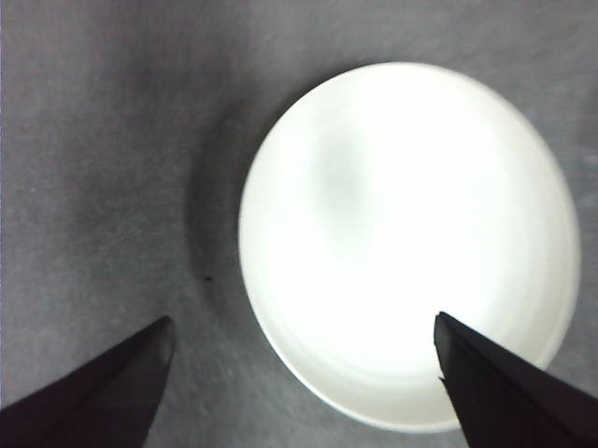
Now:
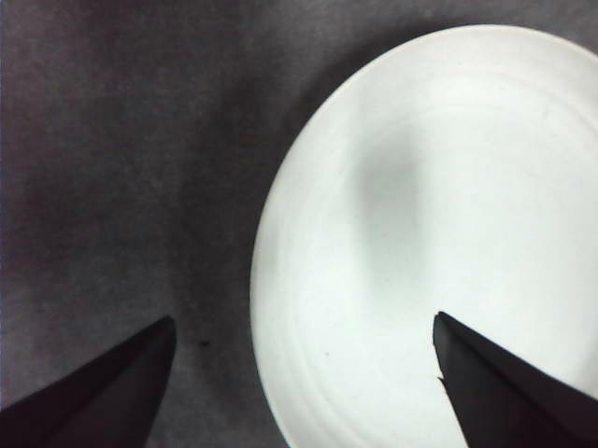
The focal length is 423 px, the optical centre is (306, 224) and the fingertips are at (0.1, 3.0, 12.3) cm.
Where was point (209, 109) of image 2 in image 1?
[211, 119]
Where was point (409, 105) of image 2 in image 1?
[349, 118]
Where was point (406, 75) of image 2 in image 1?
[346, 96]
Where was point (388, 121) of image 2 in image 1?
[334, 129]
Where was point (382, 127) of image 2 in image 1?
[330, 133]
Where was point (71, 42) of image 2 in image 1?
[120, 78]
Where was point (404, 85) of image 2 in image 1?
[344, 103]
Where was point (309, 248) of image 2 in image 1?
[281, 214]
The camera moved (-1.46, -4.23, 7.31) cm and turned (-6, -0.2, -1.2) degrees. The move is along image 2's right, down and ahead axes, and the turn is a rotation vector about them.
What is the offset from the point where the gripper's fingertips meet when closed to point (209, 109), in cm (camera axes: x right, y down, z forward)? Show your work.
Same point in image 1: (211, 119)
Lens distortion: small
With the camera's turn undone = (211, 119) rotated by (6, 0.2, 1.2) degrees = (212, 69)
Parallax in y = 69 - 109 = -40 px
Pixels from centre = 69 - 224 = -155 px
Depth = (focal length * move down - pixels from centre * move ahead) / parallax = (423 * (-4.23) - (-155) * 7.31) / (-40) = (-1789.29 - (-1133.05)) / (-40) = -656.24 / (-40) = 16.4 cm
Right of the camera = (x - centre x) * depth / focal length = (209 - 306) * 16.4 / 423 = -3.8 cm
Down from the camera = (y - centre y) * depth / focal length = (109 - 224) * 16.4 / 423 = -4.5 cm
Offset = (right, down, depth) - fingertips = (-3.8, -4.5, 16.4) - (0.1, 3.0, 12.3) = (-3.9, -7.5, 4.1) cm
Between the fingers? no
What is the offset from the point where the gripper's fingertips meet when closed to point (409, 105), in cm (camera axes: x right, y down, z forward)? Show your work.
Same point in image 1: (349, 118)
Lens distortion: small
With the camera's turn undone = (349, 118) rotated by (6, 0.2, 1.2) degrees = (355, 70)
Parallax in x = 355 - 409 = -54 px
Pixels from centre = 355 - 306 = 49 px
Depth = (focal length * move right - pixels from centre * move ahead) / parallax = (423 * (-1.46) - 49 * 7.31) / (-54) = (-617.58 - 358.19) / (-54) = -975.77 / (-54) = 18.1 cm
Right of the camera = (x - centre x) * depth / focal length = (409 - 306) * 18.1 / 423 = 4.4 cm
Down from the camera = (y - centre y) * depth / focal length = (105 - 224) * 18.1 / 423 = -5.1 cm
Offset = (right, down, depth) - fingertips = (4.4, -5.1, 18.1) - (0.1, 3.0, 12.3) = (4.3, -8.1, 5.8) cm
Between the fingers? no
